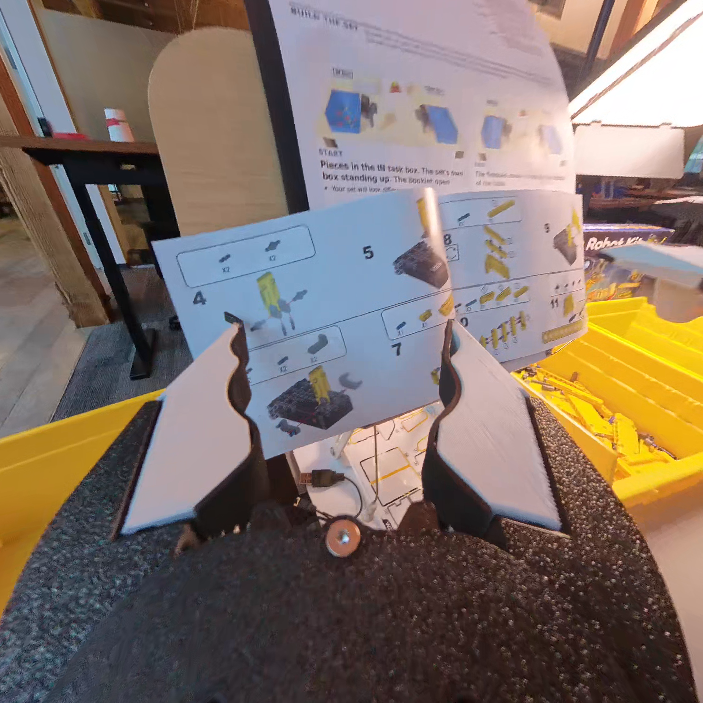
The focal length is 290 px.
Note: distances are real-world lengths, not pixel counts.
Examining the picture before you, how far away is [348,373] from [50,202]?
91.45 inches

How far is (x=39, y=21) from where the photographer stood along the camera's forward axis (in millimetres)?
2139

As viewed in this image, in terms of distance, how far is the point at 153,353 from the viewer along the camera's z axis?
175.0 centimetres

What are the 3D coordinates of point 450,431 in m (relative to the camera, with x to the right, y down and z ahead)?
(0.026, 0.021, 0.078)

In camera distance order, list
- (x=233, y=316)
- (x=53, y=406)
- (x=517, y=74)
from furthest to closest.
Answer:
(x=53, y=406)
(x=517, y=74)
(x=233, y=316)

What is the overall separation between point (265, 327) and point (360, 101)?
0.156m

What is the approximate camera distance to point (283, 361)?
0.165 m

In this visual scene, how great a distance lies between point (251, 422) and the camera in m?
0.079

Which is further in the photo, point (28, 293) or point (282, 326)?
point (28, 293)

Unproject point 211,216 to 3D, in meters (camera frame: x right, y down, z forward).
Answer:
(-0.075, -0.072, 0.157)

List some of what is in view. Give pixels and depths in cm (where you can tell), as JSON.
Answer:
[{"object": "yellow bin", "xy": [627, 342]}, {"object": "USB cable", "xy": [323, 478]}, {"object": "white outlined sheet", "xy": [388, 464], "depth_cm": 33.2}, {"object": "open instruction booklet", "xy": [323, 304], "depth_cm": 16.7}, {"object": "printed sheet", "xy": [418, 95], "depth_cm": 20.6}]

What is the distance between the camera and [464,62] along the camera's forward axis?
22.7 cm

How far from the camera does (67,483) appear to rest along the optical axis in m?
0.273

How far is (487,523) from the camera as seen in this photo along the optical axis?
6.2 cm

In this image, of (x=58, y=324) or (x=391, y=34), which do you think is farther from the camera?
(x=58, y=324)

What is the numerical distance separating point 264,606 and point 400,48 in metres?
0.294

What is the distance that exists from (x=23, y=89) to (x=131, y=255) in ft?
4.249

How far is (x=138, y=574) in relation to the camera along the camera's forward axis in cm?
5.1
